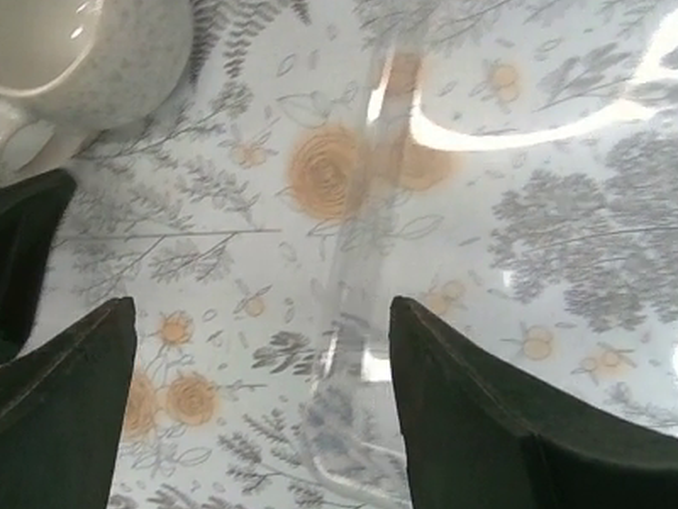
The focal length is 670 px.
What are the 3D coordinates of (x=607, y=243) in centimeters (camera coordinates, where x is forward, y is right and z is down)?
(29.5, 11.3, -0.5)

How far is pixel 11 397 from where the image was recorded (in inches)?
3.40

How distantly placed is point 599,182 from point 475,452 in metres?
0.228

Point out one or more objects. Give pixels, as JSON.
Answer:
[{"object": "clear plastic tray", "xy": [402, 136]}]

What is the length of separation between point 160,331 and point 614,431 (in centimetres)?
29.9

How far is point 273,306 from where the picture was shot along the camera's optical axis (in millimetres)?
334

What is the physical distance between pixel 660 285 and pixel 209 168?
211mm

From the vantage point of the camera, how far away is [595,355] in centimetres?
30.2

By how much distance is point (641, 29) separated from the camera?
11.07 inches

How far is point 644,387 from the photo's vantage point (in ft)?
0.981

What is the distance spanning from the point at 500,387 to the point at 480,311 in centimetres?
21.8

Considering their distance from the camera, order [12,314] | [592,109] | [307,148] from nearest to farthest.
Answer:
[12,314] < [592,109] < [307,148]

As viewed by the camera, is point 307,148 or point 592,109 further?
point 307,148

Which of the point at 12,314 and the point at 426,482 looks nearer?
the point at 426,482

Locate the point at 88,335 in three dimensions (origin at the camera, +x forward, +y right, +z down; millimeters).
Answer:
(114, -44, 14)

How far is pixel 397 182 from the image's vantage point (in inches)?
12.28

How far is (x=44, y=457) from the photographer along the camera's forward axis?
8.9cm

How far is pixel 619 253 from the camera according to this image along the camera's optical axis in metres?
0.294
